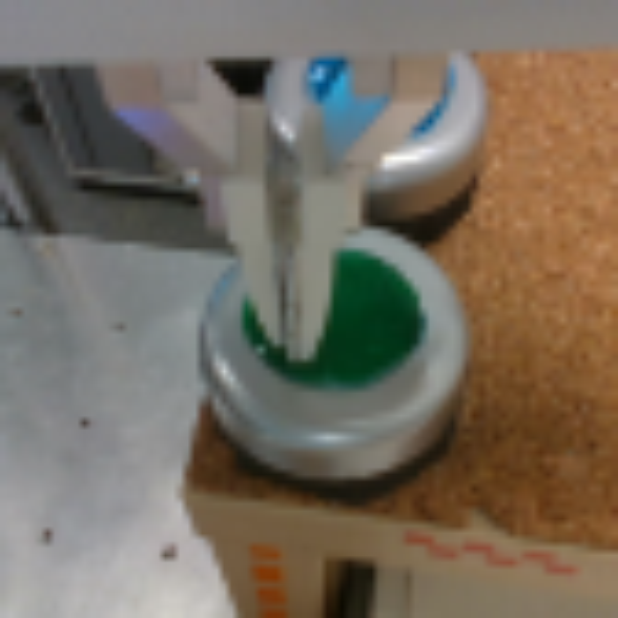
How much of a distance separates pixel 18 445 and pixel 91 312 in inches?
5.62

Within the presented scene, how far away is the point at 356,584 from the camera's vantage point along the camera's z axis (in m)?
0.346

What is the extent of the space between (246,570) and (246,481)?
0.236ft

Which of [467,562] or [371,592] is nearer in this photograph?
[467,562]

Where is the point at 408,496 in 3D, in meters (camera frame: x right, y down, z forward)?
(0.024, 0.049, 0.201)

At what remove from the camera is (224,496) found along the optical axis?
20.5 cm

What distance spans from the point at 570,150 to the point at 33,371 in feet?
1.888

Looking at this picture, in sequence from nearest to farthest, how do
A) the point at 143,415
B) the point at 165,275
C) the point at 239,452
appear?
the point at 239,452 < the point at 143,415 < the point at 165,275

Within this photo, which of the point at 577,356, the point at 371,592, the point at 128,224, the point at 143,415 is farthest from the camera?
the point at 128,224

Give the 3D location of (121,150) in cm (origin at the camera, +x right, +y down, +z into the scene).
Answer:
(-45.4, -37.3, 181.3)

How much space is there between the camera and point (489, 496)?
7.91 inches

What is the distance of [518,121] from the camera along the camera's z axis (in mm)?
274

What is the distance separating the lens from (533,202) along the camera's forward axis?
10.00 inches

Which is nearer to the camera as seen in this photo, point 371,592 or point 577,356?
point 577,356

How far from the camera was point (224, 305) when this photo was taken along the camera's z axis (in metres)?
0.193

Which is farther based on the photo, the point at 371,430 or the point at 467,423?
the point at 467,423

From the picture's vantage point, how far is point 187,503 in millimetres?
211

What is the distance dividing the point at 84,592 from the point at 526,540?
0.495m

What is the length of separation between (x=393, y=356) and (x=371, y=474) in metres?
0.031

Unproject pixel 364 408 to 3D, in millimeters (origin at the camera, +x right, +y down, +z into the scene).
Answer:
(11, 23, 178)

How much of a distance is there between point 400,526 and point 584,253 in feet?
0.344

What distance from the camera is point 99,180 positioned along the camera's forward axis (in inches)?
73.85

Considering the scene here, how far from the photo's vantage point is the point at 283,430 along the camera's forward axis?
180mm
